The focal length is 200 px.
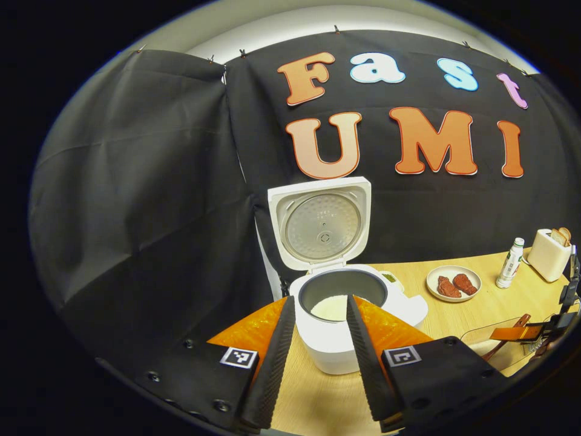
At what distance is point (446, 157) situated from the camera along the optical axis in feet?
1.67

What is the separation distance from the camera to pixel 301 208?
421 millimetres

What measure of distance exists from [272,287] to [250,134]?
1.01 meters

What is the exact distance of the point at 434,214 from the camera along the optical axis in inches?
23.66

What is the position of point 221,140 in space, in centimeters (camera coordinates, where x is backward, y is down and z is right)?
(-82.1, -41.5, -34.2)

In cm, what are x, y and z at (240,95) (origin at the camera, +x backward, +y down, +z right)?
(-82.6, -74.5, -29.7)

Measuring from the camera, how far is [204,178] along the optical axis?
0.72 meters

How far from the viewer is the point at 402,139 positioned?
0.57 metres

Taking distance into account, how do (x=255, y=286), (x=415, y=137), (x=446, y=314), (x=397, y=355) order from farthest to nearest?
(x=255, y=286)
(x=415, y=137)
(x=446, y=314)
(x=397, y=355)

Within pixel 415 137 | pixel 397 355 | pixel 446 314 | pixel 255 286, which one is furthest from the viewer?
pixel 255 286

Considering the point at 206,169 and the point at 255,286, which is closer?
the point at 206,169

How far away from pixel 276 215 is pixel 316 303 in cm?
28.4

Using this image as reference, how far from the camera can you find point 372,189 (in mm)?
703

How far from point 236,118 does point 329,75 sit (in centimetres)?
52.4

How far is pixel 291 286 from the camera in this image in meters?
0.45

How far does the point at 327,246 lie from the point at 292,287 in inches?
5.87

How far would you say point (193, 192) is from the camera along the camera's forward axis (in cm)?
66.9

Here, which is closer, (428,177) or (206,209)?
(428,177)

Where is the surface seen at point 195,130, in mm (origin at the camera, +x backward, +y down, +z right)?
(-662, -409, -410)

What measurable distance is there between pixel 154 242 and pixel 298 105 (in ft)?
2.73

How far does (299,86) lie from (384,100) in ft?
1.28

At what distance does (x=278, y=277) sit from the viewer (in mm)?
1127

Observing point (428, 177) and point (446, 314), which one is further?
point (428, 177)
